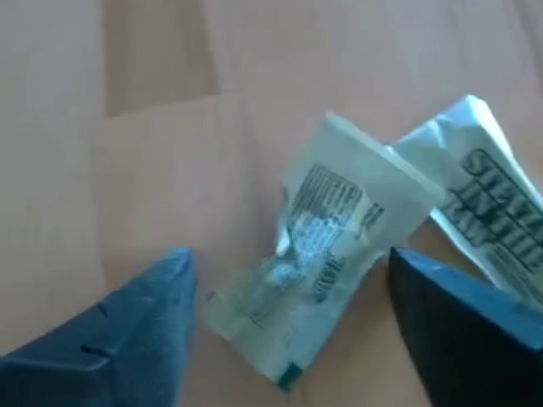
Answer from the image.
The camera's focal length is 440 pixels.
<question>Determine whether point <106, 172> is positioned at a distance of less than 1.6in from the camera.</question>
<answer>No.</answer>
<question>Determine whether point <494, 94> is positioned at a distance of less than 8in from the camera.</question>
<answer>Yes.</answer>
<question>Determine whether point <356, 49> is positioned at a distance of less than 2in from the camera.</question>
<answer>No.</answer>
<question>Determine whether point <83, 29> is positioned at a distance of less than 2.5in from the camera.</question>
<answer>No.</answer>
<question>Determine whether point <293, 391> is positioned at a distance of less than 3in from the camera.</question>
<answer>No.</answer>
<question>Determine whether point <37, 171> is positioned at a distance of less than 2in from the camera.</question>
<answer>No.</answer>
